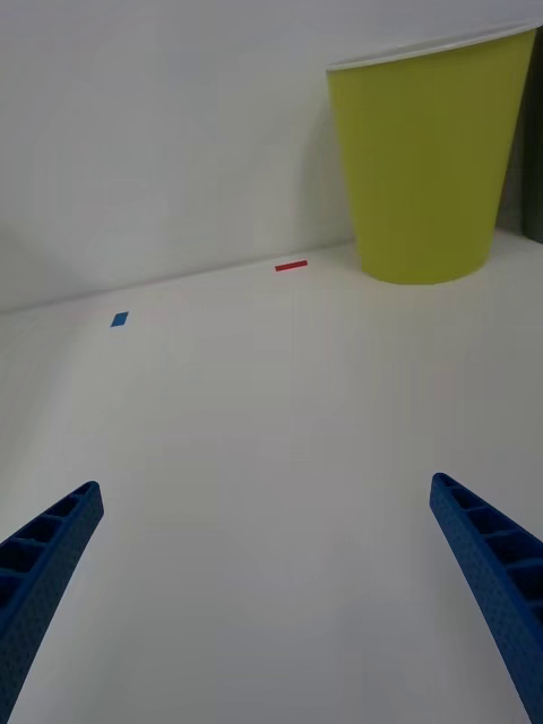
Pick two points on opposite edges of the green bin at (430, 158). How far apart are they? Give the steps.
True size ≈ 23.6 cm
Opposite edges: (431, 52), (471, 273)
Size in pixels = √((471 − 431)² + (273 − 52)²) = 225 px
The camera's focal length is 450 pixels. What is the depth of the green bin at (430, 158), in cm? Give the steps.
Distance = focal length × true size / size in pixels = 450 × 23.6 / 225 = 47.2 cm
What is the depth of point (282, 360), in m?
0.449
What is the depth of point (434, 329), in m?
0.442
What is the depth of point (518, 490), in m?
0.279
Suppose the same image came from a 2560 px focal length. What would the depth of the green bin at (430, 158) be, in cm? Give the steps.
Distance = focal length × true size / size in pixels = 2560 × 23.6 / 225 = 268.5 cm
